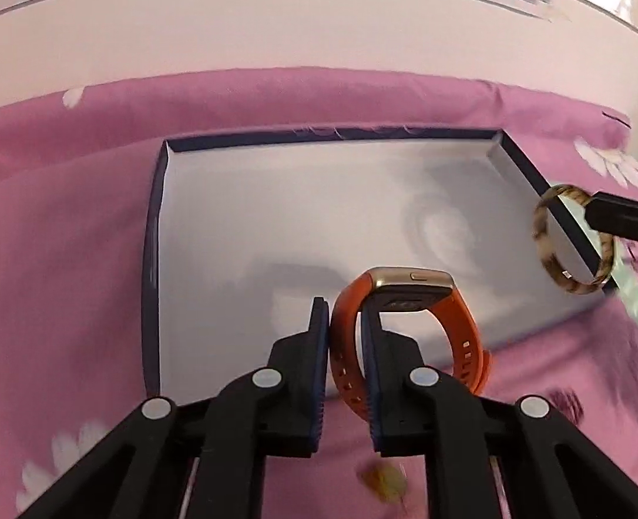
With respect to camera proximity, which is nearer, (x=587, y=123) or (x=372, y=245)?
(x=372, y=245)

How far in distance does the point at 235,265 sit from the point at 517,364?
0.597ft

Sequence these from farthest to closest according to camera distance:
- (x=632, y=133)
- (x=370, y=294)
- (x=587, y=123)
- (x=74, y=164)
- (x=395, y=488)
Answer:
(x=632, y=133)
(x=587, y=123)
(x=74, y=164)
(x=395, y=488)
(x=370, y=294)

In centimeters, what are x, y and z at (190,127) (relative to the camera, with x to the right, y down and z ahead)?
(-11.7, -11.4, 29.2)

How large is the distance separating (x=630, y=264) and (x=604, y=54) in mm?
312

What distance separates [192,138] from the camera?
23.7 cm

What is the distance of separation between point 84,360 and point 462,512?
0.194 m

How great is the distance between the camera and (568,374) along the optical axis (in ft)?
0.611

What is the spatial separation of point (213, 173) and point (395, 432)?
0.758 ft

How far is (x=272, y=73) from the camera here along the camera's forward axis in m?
0.286

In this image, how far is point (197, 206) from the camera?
0.767 ft

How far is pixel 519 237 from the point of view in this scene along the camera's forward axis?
25.3 centimetres

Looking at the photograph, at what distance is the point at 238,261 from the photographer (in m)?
0.214

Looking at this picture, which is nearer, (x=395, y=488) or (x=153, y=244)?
(x=395, y=488)

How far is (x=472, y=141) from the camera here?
0.970 ft

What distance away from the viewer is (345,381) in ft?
0.376

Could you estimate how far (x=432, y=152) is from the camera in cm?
29.3

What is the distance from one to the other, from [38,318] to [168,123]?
0.198 meters

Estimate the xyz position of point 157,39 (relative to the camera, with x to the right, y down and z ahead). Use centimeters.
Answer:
(-14.2, -18.1, 24.4)

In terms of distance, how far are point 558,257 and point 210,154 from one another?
286 mm

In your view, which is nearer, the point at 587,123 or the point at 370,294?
the point at 370,294

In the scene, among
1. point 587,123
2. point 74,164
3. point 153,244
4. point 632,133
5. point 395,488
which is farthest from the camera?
point 632,133

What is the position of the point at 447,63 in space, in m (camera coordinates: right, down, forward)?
(0.133, -0.201, 0.318)
